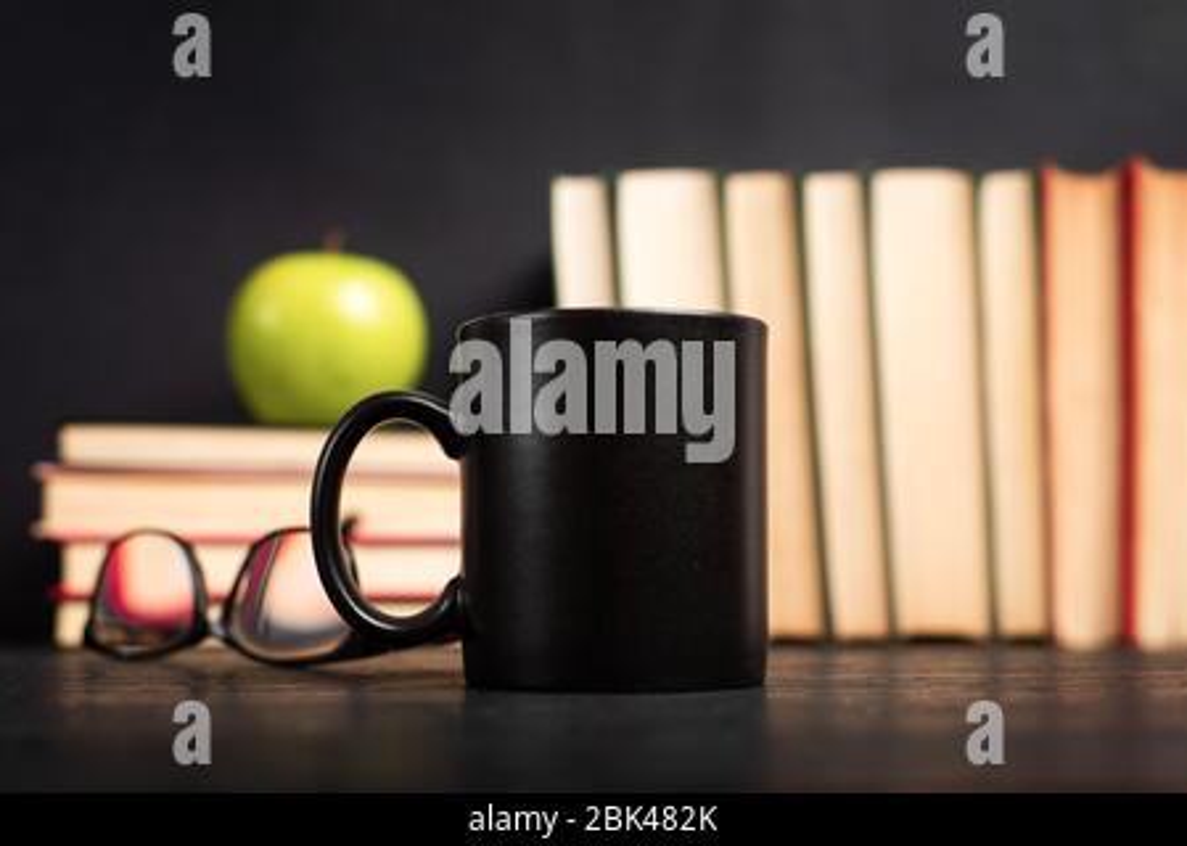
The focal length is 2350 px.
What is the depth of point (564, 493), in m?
0.672
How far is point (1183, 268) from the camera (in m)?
0.933
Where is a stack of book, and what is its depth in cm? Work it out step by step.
Location: (247, 503)
Opposite edges: (46, 498), (458, 508)
Size in pixels = sqrt((458 - 46)**2 + (508 - 498)**2) = 412 px
Real size ~ 16.1 cm
Distance = focal length * real size / size in pixels = 2350 * 16.1 / 412 = 91.8 cm
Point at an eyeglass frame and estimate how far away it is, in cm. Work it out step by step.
Location: (204, 604)
Opposite edges: (91, 593), (384, 649)
Size in pixels = sqrt((384 - 91)**2 + (649 - 593)**2) = 298 px
Real size ~ 9.5 cm
Distance = focal length * real size / size in pixels = 2350 * 9.5 / 298 = 74.9 cm
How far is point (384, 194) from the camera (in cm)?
107.4
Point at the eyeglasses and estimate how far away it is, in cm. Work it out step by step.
Location: (247, 619)
Opposite edges: (93, 593), (374, 649)
Size in pixels = sqrt((374 - 93)**2 + (649 - 593)**2) = 287 px
Real size ~ 9.8 cm
Distance = focal length * real size / size in pixels = 2350 * 9.8 / 287 = 80.2 cm
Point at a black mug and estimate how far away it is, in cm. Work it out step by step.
Location: (588, 500)
Opposite edges: (329, 590), (762, 442)
Size in pixels = sqrt((762 - 329)**2 + (590 - 442)**2) = 458 px
Real size ~ 13.2 cm
Distance = focal length * real size / size in pixels = 2350 * 13.2 / 458 = 67.7 cm
